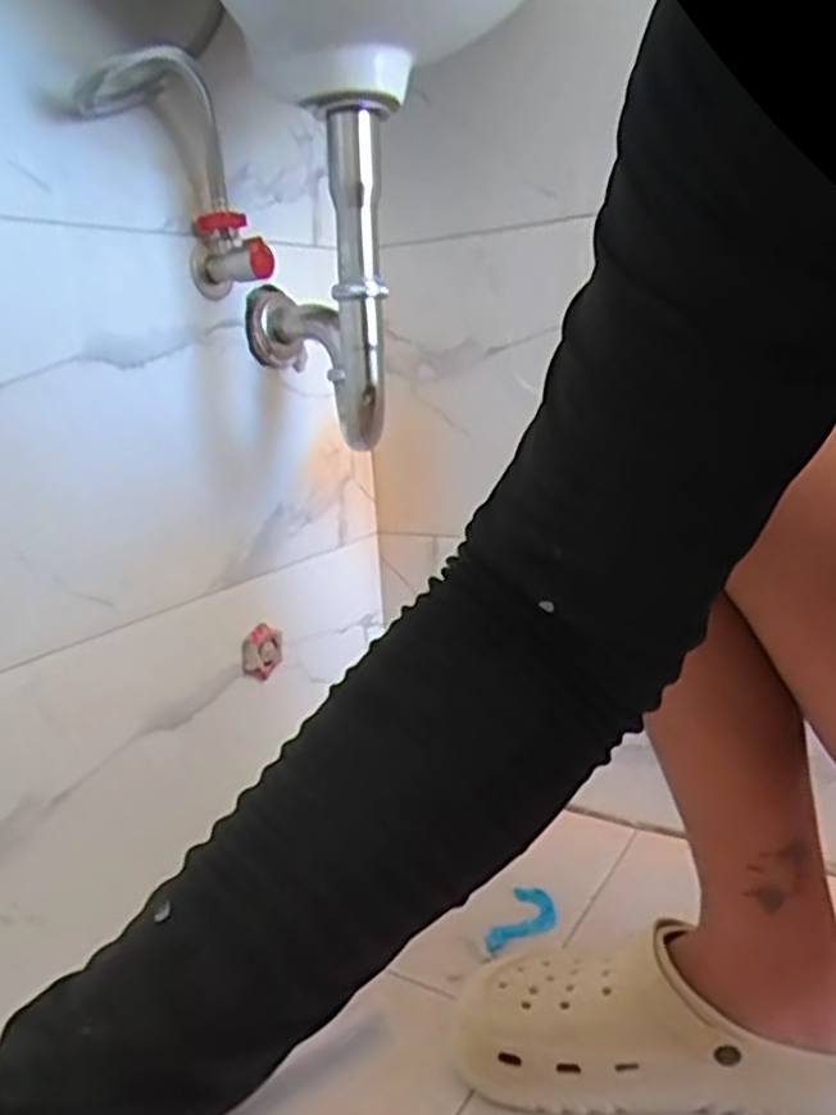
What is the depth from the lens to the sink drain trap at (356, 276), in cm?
71.2
